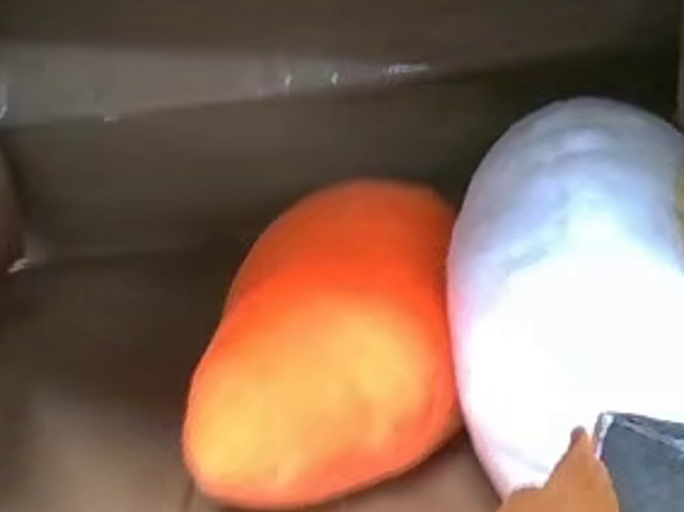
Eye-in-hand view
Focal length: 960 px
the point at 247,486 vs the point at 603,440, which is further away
the point at 247,486

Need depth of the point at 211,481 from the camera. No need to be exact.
0.20 m

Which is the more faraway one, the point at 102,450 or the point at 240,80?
the point at 240,80

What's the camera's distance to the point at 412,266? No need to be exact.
0.22 m

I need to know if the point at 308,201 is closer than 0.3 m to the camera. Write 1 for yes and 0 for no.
1

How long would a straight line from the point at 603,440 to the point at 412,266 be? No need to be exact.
0.11 m

